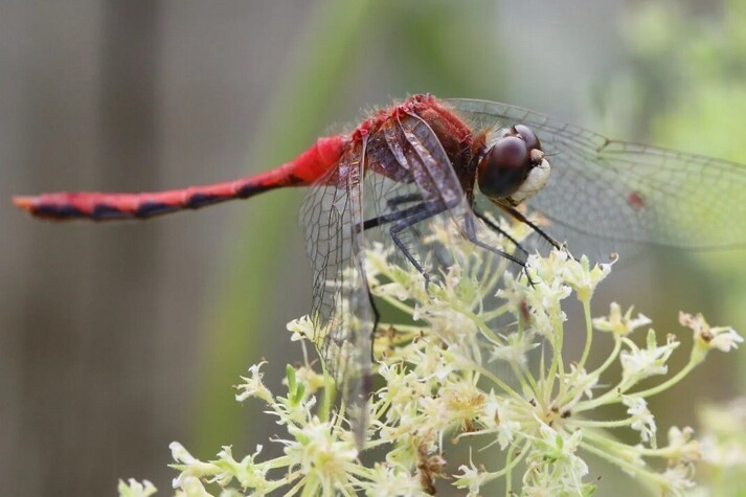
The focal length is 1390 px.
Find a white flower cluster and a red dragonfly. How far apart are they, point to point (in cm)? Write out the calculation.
White flower cluster: pixel (472, 392), depth ~ 7.3 cm
Red dragonfly: pixel (469, 183), depth ~ 9.1 cm
Gap in the image plane ~ 1.1 cm
Depth gap = 9.1 - 7.3 = 1.8 cm
Total distance = sqrt(gap in the image plane**2 + depth gap**2) = sqrt(1.1**2 + 1.8**2) = 2.1 cm
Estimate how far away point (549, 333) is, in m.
0.074
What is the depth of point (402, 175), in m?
0.088
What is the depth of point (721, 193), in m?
0.100
